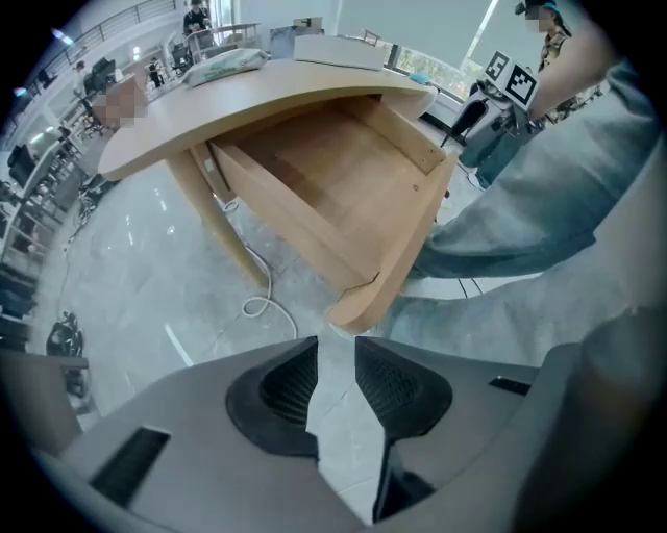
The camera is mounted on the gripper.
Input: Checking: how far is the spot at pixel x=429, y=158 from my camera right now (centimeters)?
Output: 27.9 centimeters.
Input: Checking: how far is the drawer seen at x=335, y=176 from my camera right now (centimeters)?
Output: 23.4 centimeters.
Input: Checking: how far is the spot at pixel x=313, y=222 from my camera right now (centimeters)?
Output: 12.9 centimeters.
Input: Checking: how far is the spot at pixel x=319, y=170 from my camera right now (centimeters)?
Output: 23.0 centimeters.
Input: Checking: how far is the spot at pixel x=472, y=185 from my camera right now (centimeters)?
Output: 101.9 centimeters.
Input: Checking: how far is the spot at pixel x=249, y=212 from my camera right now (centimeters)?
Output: 57.3 centimeters.
